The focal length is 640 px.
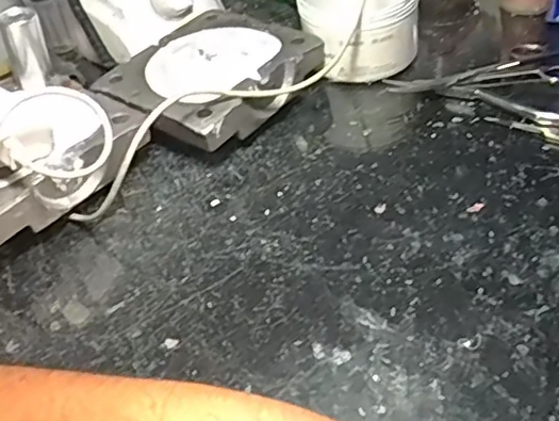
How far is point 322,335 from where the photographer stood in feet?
1.06

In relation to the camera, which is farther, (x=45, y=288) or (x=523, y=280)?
(x=45, y=288)

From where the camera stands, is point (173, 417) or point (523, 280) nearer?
point (173, 417)

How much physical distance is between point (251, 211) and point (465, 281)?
0.14m

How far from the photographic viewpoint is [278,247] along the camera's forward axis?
37.2cm

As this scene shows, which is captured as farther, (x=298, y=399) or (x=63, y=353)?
(x=63, y=353)

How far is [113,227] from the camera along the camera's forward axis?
40.8 cm

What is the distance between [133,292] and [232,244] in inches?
2.39

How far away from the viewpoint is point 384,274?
1.134ft

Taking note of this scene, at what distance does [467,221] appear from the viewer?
36.4 centimetres

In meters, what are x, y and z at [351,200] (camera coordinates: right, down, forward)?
(0.045, -0.006, 0.389)

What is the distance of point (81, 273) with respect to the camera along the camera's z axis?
38.2 cm

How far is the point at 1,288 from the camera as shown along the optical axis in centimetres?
38.4

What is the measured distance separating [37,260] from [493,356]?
266 mm

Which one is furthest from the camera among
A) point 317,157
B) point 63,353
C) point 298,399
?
point 317,157

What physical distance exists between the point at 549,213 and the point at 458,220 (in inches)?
2.05

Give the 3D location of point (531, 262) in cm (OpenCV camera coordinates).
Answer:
(13.5, 2.8, 33.4)

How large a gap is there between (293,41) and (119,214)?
17.4 centimetres

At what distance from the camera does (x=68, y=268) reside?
388mm

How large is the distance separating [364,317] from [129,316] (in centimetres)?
12.7

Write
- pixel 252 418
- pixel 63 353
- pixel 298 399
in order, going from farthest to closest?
pixel 63 353, pixel 298 399, pixel 252 418

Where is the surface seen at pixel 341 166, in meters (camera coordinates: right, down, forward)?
(0.041, -0.029, 0.414)

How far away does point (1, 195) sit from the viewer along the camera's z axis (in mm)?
372
